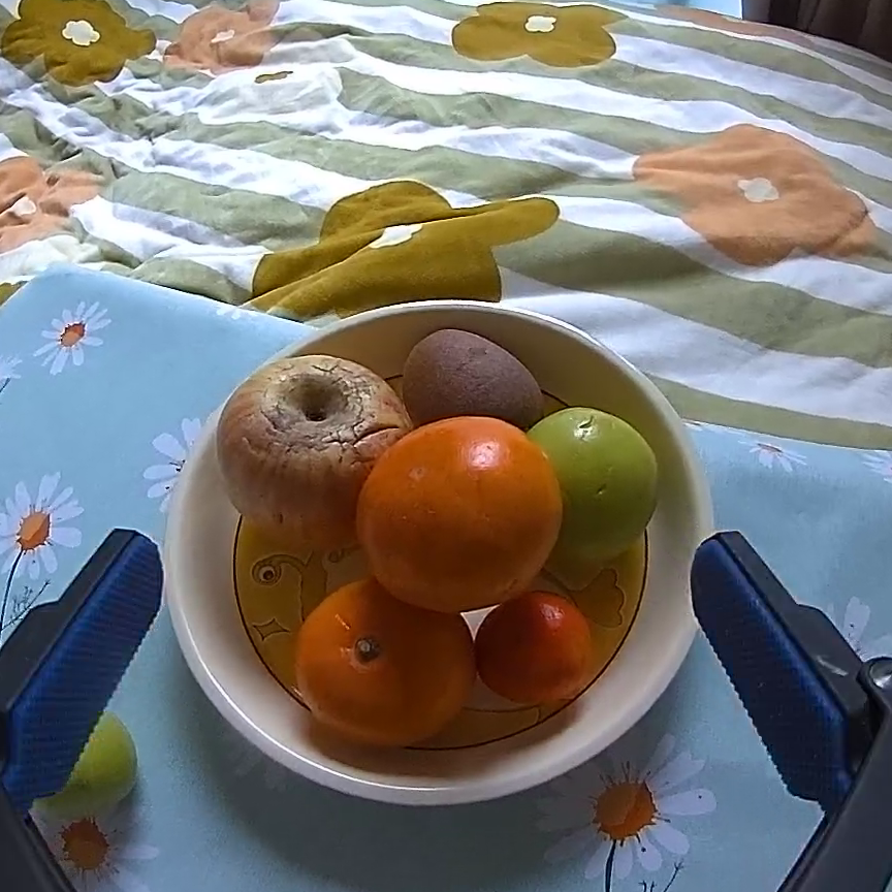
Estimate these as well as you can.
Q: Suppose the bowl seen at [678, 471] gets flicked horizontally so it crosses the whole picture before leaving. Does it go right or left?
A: Left.
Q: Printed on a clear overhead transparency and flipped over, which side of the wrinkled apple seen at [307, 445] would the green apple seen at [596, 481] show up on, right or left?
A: Left.
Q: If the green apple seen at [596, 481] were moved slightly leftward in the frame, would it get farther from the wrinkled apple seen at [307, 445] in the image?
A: No.
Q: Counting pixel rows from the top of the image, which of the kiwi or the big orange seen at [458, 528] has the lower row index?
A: The kiwi.
